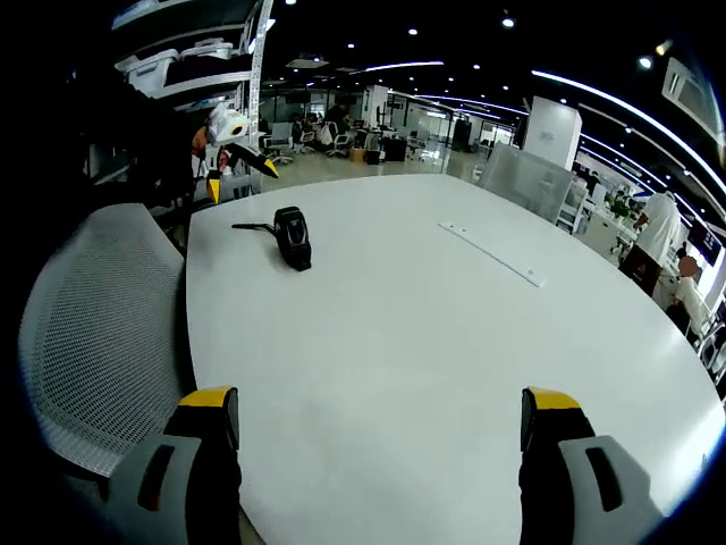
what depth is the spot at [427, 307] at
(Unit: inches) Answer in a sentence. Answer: From the viewpoint of this photo, the spot at [427, 307] is 14 inches away.
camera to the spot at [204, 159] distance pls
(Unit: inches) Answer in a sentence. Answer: The spot at [204, 159] lies at roughly 13 inches from the camera.
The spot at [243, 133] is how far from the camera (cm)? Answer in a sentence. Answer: Looking through the camera, the spot at [243, 133] is about 36 centimetres away.
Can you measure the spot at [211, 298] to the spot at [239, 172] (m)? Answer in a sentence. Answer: The segment joining the spot at [211, 298] and the spot at [239, 172] has a length of 1.08 metres.
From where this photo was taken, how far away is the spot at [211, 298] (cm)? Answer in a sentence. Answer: The spot at [211, 298] sits 32 centimetres from the camera.
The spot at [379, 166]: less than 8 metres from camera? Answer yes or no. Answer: yes
